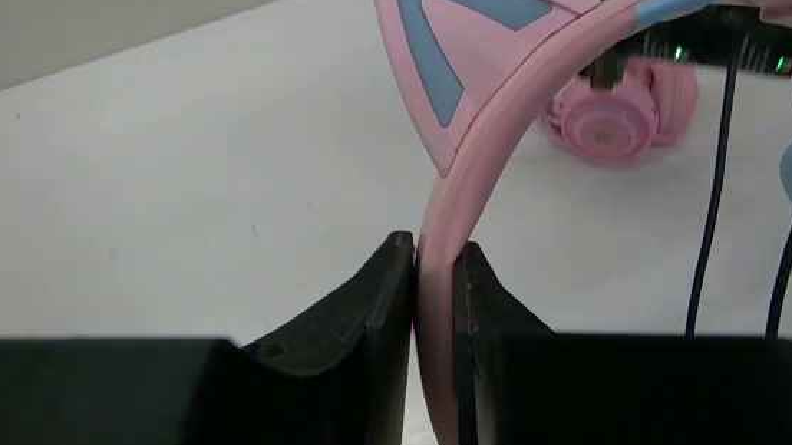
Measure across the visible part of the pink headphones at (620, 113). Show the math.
True size ≈ 16.2 cm
Edge pixels: (550, 136), (697, 89)
Size in the image = √((697 - 550)² + (136 - 89)²) = 154 px
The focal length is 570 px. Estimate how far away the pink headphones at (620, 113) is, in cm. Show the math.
Depth = focal length × true size / size in the image = 570 × 16.2 / 154 = 60.0 cm
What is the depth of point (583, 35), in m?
0.13
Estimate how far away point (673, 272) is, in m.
0.59
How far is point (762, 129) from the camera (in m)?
0.67
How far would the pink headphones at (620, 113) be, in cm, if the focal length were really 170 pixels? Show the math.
Depth = focal length × true size / size in the image = 170 × 16.2 / 154 = 17.9 cm
